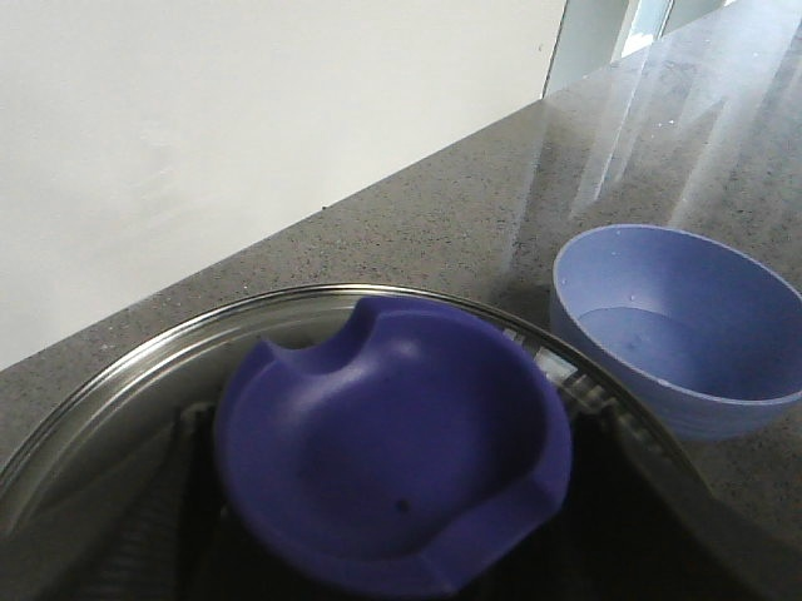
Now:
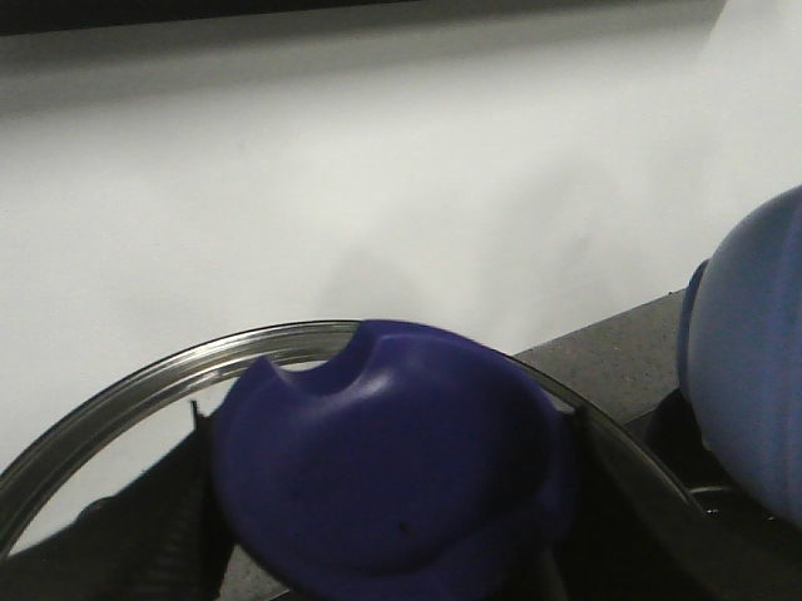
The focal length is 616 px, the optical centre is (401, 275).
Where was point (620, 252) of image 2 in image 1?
[231, 161]
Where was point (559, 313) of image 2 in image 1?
[159, 253]
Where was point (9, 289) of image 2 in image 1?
out of view
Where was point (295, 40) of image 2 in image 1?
out of view
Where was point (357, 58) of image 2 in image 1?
out of view
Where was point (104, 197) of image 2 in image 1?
out of view
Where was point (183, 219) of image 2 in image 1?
out of view
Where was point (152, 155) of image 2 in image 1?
out of view
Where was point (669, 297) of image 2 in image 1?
[320, 212]
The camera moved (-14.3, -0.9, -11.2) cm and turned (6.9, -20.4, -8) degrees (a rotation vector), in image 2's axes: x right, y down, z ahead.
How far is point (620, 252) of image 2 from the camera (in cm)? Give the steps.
Match in image 1: (231, 161)
Lens distortion: small
Corrected for the turn = (231, 161) rotated by (-6.9, 20.4, 8) degrees = (467, 233)
Shift in x = 467 - 620 = -153 px
Pixels from centre = 467 - 401 = 66 px
Depth = (focal length × move right - pixels from centre × move ahead) / shift = (616 × (-14.3) - 66 × (-11.2)) / (-153) = (-8808.8 - (-739.2)) / (-153) = -8069.6 / (-153) = 52.7 cm
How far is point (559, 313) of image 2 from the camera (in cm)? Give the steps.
Match in image 1: (159, 253)
Lens distortion: small
Corrected for the turn = (159, 253) rotated by (-6.9, 20.4, 8) degrees = (389, 310)
Shift in x = 389 - 559 = -170 px
Pixels from centre = 389 - 401 = -12 px
Depth = (focal length × move right - pixels from centre × move ahead) / shift = (616 × (-14.3) - (-12) × (-11.2)) / (-170) = (-8808.8 - 134.4) / (-170) = -8943.2 / (-170) = 52.6 cm
